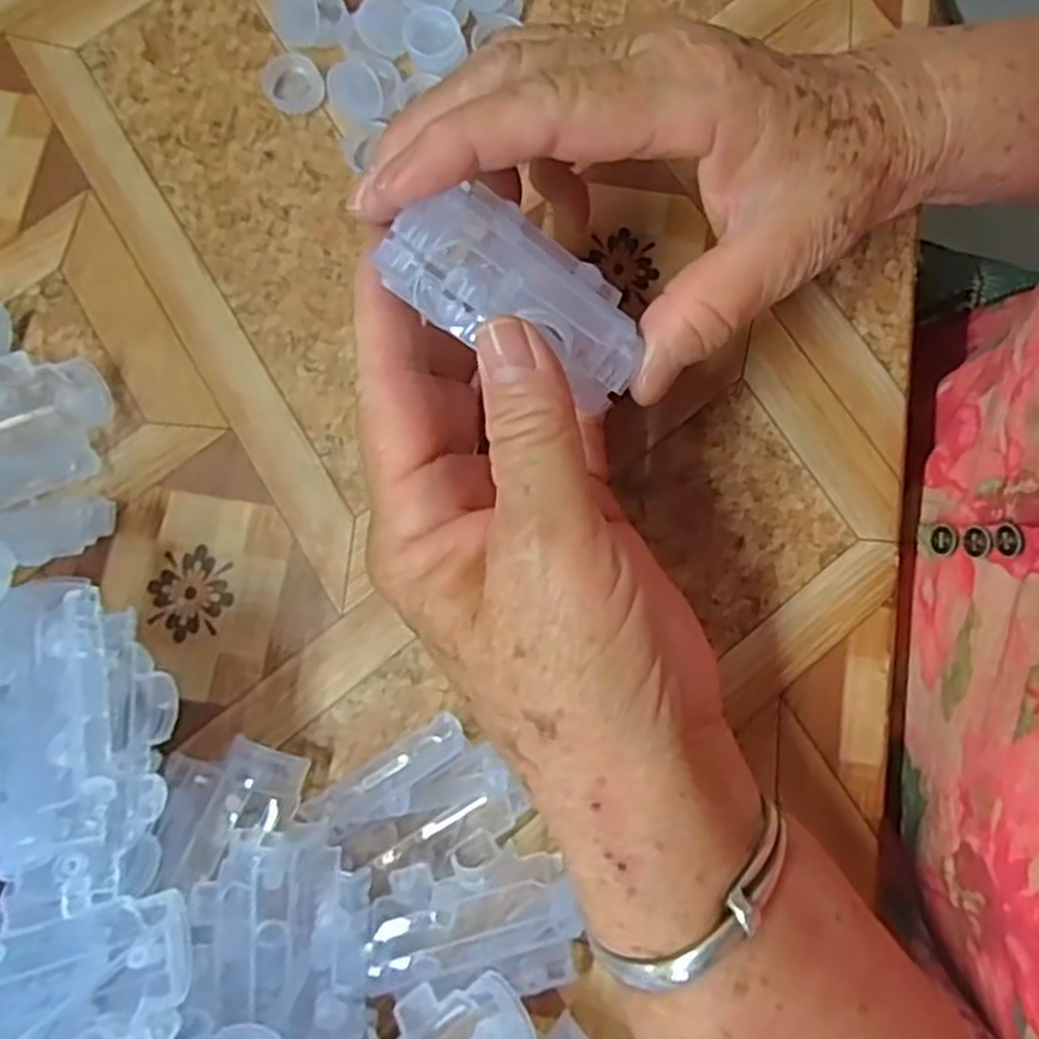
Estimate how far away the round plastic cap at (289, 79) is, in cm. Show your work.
Edge pixels: (293, 51), (293, 115)
True size ≈ 2.3 cm
Size in the image = 115 - 51 = 64 px
Focal length ≈ 830 px
Depth = focal length × true size / size in the image = 830 × 2.3 / 64 = 29.8 cm
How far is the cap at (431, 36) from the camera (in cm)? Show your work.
Edge pixels: (436, 6), (436, 76)
True size ≈ 2.5 cm
Size in the image = 76 - 6 = 70 px
Depth = focal length × true size / size in the image = 830 × 2.5 / 70 = 29.6 cm
